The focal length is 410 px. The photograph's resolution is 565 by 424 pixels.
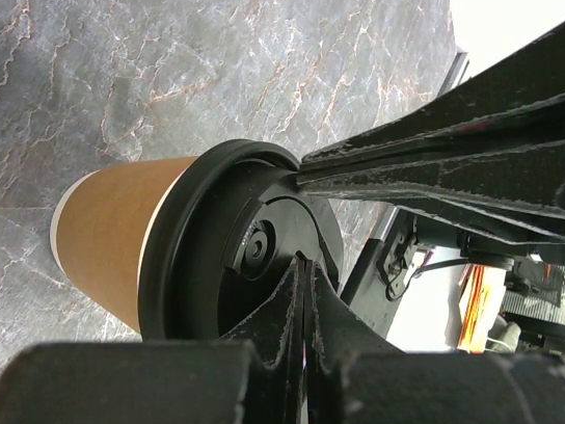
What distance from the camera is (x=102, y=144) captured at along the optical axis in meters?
0.195

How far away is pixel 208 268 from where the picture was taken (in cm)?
11.1

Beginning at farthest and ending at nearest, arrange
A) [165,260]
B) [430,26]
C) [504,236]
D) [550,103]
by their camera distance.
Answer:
[430,26] → [504,236] → [165,260] → [550,103]

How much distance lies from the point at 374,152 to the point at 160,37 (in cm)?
15.1

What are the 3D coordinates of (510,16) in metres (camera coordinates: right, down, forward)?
(0.329, -0.283, 0.568)

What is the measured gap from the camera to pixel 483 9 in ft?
1.895

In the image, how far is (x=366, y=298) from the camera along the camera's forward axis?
43.4cm

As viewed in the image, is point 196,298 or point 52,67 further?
point 52,67

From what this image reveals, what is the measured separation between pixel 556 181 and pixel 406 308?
0.494m

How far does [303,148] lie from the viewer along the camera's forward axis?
31.8 cm

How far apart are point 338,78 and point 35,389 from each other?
0.343 m

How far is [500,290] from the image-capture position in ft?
2.881

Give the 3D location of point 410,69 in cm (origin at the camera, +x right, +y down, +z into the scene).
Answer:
(14.8, -16.5, 46.3)

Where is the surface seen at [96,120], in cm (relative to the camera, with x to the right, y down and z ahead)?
(-8.5, -4.2, 19.1)

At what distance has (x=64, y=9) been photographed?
17.6cm

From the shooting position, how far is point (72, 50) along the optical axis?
18.0 cm

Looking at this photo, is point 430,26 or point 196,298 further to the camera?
point 430,26

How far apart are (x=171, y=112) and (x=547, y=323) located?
13.624 ft

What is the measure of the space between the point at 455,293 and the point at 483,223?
677 millimetres

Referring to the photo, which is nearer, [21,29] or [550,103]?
[550,103]

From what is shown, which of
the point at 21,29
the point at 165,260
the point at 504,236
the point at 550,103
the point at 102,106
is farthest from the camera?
the point at 102,106

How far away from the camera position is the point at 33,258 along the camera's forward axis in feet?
0.580

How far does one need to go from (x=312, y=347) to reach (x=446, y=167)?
0.054 m
